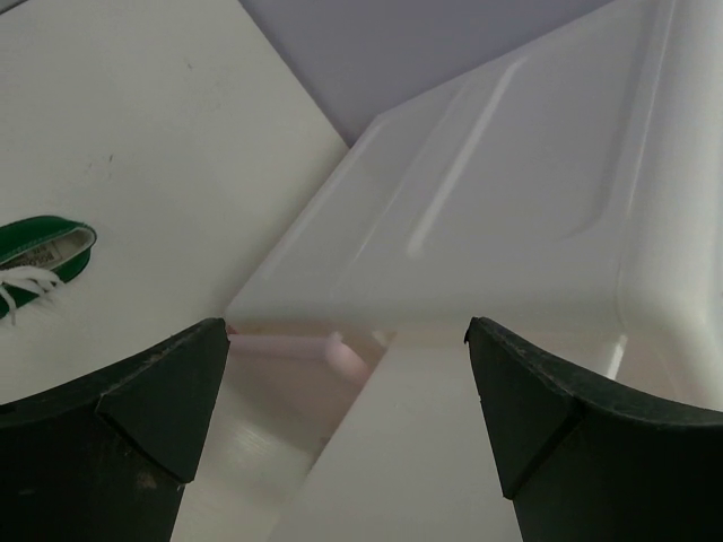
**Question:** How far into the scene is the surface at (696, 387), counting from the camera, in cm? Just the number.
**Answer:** 20.1

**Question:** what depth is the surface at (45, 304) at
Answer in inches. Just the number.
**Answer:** 16.6

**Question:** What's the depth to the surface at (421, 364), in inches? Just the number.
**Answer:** 11.5

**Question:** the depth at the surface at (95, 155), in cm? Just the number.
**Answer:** 46.1

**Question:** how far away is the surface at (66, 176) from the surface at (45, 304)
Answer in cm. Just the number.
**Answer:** 12.9

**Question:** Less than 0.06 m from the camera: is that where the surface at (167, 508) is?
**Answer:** No

